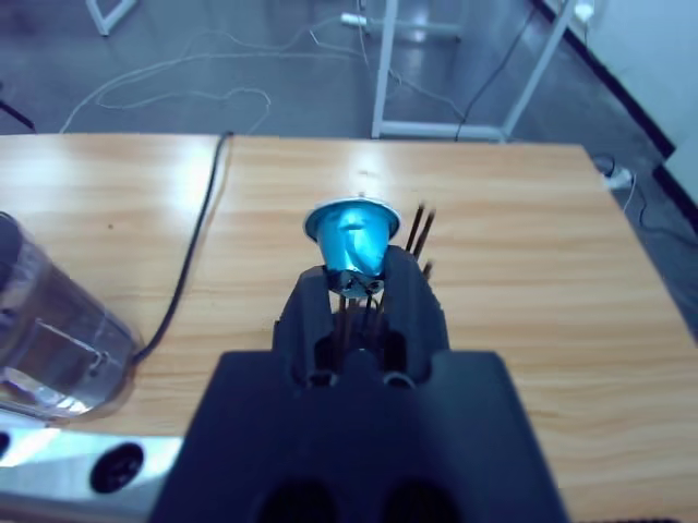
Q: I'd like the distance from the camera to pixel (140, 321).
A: 13.3 in
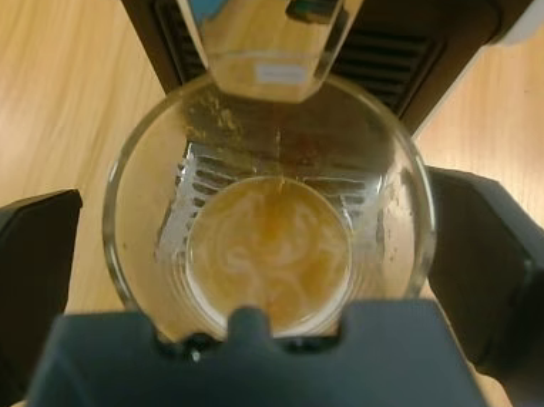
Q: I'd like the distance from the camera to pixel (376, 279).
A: 4.1 in
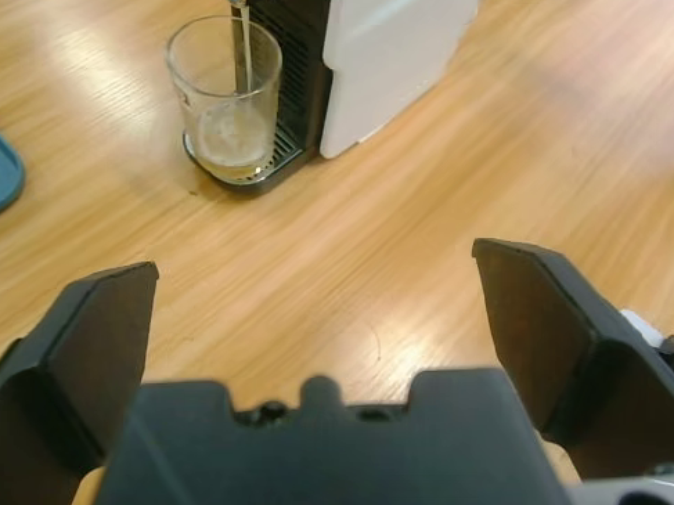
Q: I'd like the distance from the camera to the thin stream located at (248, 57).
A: 12.3 in
